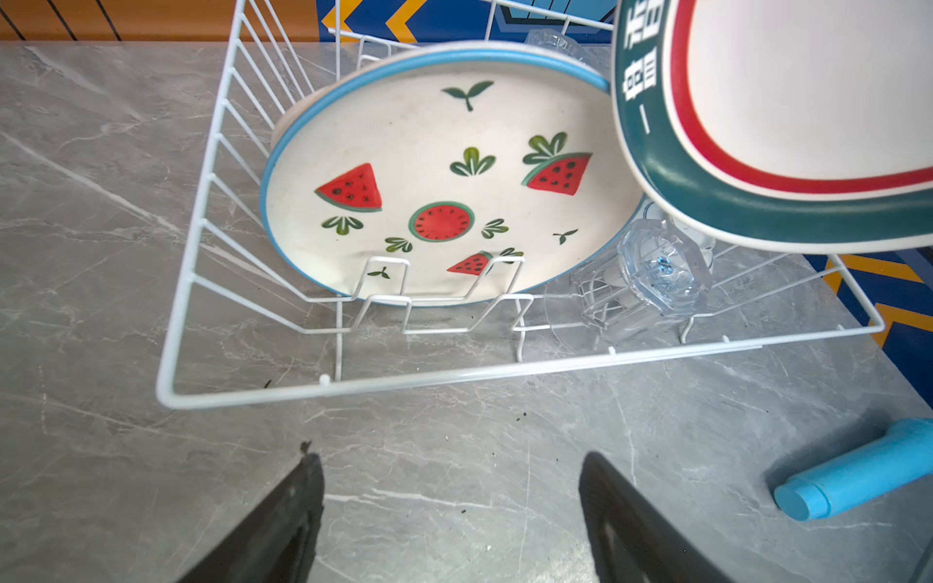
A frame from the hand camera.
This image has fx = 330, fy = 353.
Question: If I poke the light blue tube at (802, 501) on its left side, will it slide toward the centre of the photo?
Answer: no

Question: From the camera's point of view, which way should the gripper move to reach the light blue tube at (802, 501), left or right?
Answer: right

